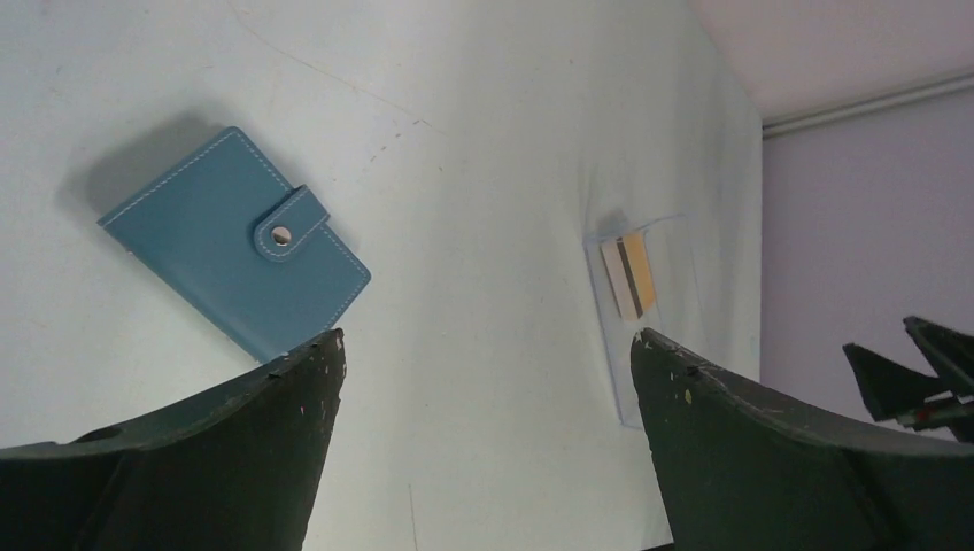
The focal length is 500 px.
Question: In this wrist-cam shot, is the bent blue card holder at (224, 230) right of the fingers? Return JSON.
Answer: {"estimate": false}

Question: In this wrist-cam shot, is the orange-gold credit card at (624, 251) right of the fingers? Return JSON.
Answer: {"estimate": true}

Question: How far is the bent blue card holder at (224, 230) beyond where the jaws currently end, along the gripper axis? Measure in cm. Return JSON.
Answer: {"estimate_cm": 7.9}

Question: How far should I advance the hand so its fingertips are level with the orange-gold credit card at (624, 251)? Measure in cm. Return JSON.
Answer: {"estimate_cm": 24.7}

